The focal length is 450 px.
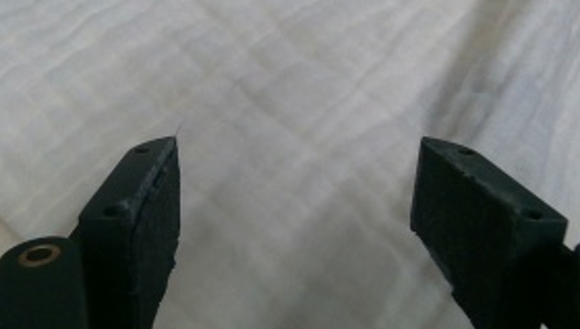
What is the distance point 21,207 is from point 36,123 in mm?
26

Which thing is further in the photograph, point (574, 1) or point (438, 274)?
point (574, 1)

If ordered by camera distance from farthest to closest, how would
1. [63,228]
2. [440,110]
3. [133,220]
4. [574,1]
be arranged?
[574,1]
[440,110]
[63,228]
[133,220]

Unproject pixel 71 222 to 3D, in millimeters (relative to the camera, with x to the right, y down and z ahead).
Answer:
(-58, 15, 117)

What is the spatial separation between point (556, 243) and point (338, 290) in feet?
0.188

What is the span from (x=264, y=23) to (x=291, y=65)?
19 mm

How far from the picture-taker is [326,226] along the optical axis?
4.87 inches

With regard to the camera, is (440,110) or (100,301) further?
(440,110)

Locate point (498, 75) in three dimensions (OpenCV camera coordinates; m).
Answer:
(0.067, -0.029, 0.149)

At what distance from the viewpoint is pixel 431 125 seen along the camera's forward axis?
0.139 metres

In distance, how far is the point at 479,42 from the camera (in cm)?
15.4

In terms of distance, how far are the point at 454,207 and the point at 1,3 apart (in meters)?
0.153

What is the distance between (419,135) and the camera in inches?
5.41

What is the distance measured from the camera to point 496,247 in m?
0.076

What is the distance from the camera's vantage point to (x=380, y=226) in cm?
12.5

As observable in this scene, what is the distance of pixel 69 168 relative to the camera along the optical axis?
0.122m

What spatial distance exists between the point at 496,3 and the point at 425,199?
4.00 inches

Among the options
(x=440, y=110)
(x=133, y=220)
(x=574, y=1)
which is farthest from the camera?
(x=574, y=1)

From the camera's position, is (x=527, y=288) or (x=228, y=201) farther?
(x=228, y=201)

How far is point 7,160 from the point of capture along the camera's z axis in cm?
12.1

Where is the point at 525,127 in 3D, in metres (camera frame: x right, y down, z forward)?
(0.072, -0.012, 0.142)

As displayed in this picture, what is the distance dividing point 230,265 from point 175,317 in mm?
18

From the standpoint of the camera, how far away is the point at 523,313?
0.076 m
